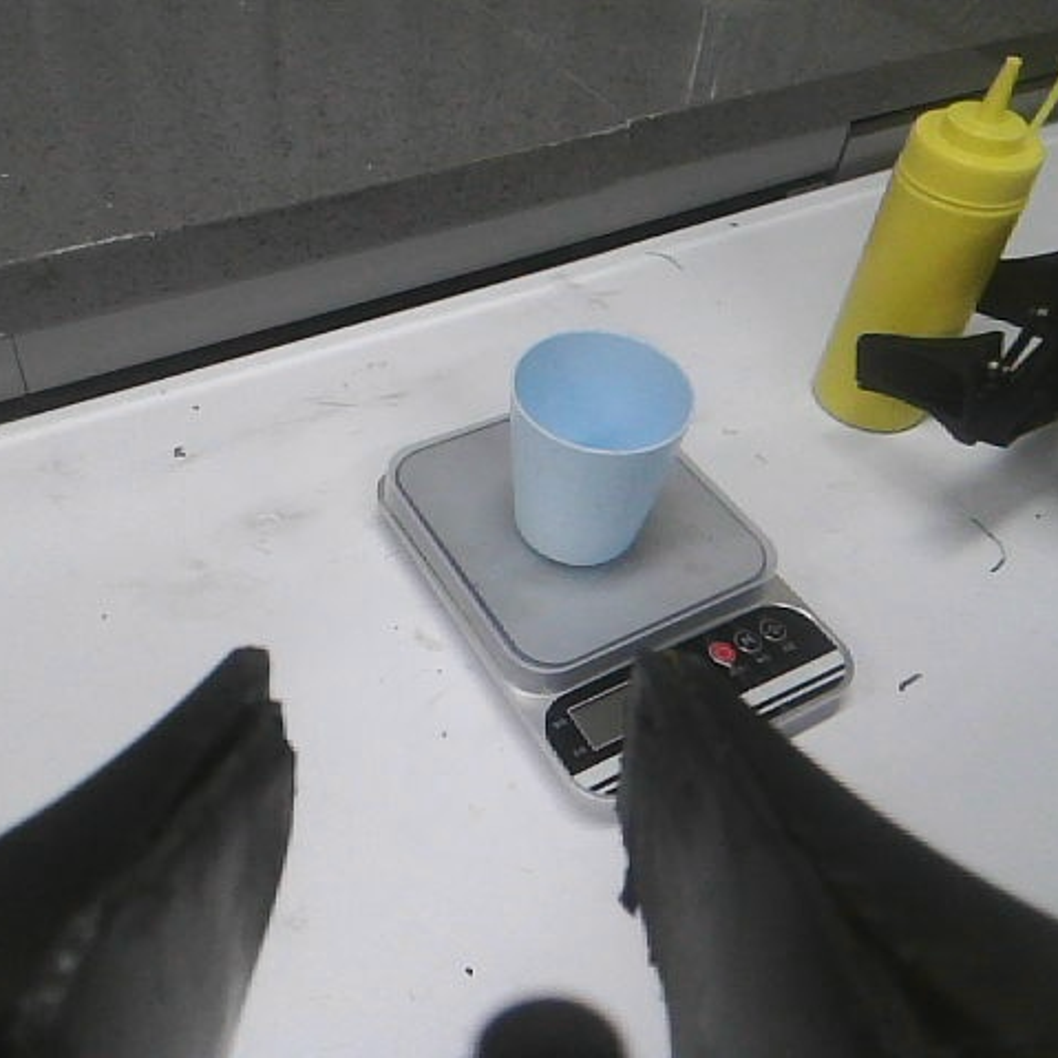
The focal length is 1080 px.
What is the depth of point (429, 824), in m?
0.425
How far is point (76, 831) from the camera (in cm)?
7.6
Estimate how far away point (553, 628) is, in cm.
45.3
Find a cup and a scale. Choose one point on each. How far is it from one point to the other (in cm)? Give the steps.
Cup: at (604, 405), depth ~ 47.6 cm
Scale: at (559, 632), depth ~ 45.1 cm
Offset across the image ~ 9.9 cm
Depth offset = 47.6 - 45.1 = 2.5 cm
Distance = sqrt(offset across the image**2 + depth offset**2) = sqrt(9.9**2 + 2.5**2) = 10.2 cm
